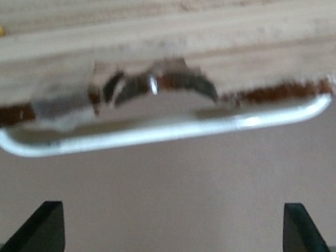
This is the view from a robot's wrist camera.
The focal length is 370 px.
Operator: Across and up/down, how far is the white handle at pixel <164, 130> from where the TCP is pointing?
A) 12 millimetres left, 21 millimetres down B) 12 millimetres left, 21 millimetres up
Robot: B
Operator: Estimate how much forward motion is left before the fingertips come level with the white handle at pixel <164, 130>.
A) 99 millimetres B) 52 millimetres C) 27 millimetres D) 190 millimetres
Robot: A
